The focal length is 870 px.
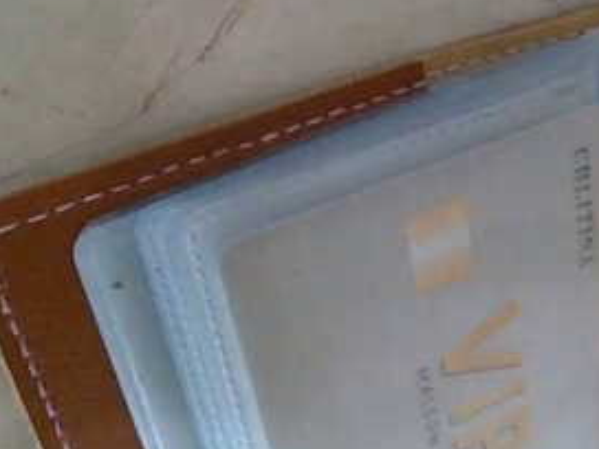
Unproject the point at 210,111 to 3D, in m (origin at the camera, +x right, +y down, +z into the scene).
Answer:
(-0.010, -0.013, 0.103)

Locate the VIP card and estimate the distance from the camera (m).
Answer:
(437,326), 0.112 m

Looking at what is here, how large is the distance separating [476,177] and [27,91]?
0.174 feet

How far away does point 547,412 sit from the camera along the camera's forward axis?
0.413ft

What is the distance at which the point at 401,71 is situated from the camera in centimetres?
10.8

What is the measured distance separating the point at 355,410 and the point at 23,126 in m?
0.05

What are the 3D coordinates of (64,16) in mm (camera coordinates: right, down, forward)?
(-25, -22, 93)

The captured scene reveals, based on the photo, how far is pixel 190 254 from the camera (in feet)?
0.32

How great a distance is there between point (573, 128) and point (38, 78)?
6.5 cm

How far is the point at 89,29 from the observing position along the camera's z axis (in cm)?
9.4

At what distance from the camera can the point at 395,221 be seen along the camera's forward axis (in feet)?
0.34

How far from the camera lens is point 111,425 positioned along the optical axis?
109 millimetres

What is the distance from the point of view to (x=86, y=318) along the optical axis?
0.10 m

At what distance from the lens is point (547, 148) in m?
0.11
